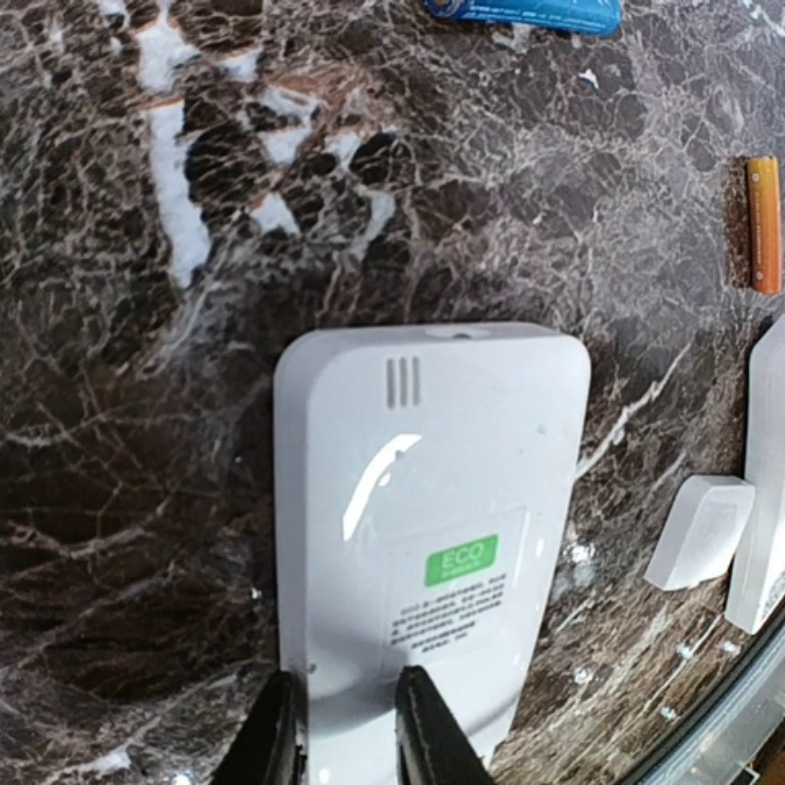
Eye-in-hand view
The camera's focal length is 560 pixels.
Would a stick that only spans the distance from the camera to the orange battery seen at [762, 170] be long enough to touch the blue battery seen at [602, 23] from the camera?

Yes

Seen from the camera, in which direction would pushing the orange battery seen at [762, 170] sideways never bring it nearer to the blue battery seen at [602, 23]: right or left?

Right

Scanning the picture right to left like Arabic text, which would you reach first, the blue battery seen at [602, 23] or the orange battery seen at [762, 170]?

The orange battery

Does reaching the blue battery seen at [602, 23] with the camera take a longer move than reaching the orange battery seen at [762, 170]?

No

